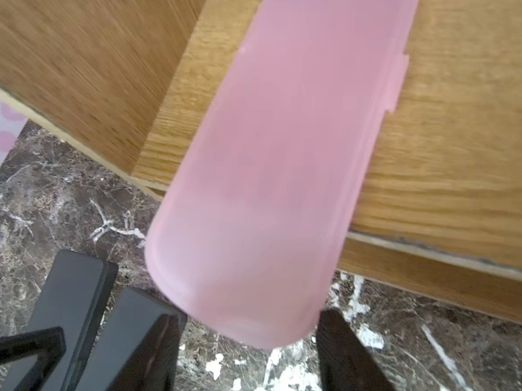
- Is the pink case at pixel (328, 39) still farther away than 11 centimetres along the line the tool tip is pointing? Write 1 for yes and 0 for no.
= 0
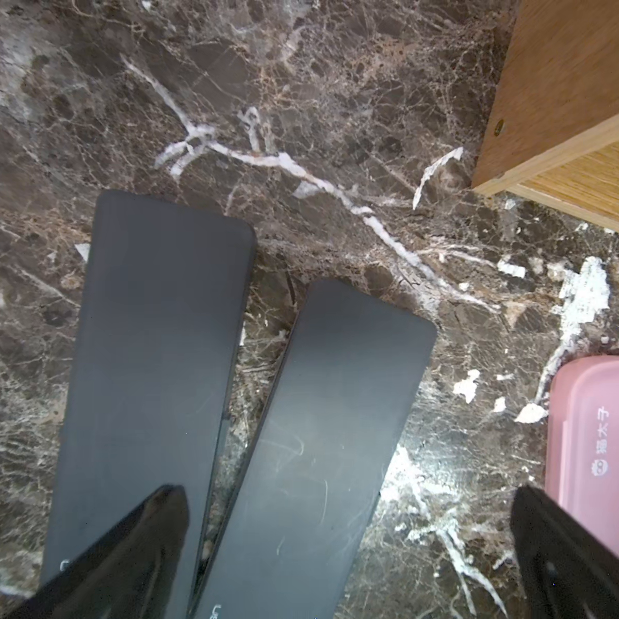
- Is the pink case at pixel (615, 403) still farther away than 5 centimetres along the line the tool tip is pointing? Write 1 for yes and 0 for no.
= 1
